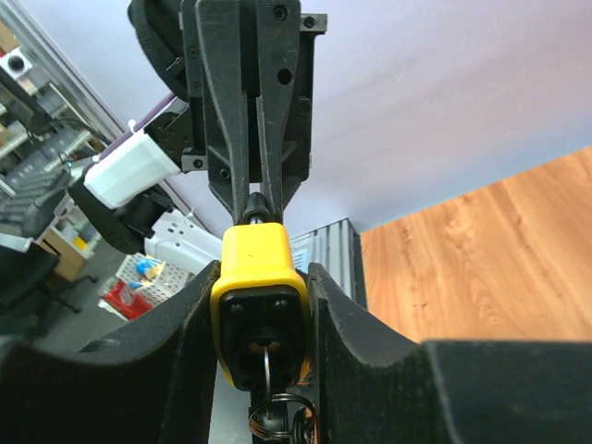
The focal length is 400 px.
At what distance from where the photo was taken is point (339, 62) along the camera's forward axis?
65.6 cm

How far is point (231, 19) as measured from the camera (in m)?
0.192

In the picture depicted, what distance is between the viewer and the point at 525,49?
2.040 ft

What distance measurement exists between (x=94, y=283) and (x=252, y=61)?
374.8 centimetres

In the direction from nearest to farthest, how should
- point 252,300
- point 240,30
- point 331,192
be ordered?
point 252,300 → point 240,30 → point 331,192

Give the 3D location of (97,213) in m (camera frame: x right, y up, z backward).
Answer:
(-0.255, 0.011, -0.501)

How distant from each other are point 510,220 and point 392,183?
0.226m

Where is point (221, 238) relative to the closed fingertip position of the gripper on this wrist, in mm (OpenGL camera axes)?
(-159, -18, -750)

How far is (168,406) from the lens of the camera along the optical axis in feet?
0.242

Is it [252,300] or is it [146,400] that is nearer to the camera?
[146,400]

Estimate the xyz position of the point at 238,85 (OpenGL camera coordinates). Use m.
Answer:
(-0.028, 0.066, -0.192)

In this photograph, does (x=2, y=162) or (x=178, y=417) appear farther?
(x=2, y=162)

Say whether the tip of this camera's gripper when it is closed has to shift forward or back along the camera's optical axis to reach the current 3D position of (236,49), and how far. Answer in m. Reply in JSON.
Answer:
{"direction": "forward", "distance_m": 0.045}

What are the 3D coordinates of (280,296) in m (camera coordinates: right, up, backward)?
(-0.004, -0.021, -0.110)

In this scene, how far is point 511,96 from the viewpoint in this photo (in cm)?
66.7

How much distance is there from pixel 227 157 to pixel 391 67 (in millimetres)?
531

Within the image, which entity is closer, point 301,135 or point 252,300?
point 252,300

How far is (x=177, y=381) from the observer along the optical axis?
0.079 meters

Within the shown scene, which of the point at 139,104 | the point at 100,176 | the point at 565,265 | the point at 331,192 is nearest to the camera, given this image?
the point at 100,176

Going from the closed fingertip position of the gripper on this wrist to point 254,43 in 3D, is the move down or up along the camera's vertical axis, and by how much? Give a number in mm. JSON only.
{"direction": "up", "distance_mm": 109}

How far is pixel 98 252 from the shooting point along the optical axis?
157.92 inches

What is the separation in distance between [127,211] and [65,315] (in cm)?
336.1

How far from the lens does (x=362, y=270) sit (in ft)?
2.370

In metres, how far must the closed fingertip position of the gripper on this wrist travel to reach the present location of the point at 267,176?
0.047

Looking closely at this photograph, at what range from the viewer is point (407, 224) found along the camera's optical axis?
2.445 feet

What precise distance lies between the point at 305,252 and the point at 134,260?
54.2 cm

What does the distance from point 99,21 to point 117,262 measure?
10.687ft
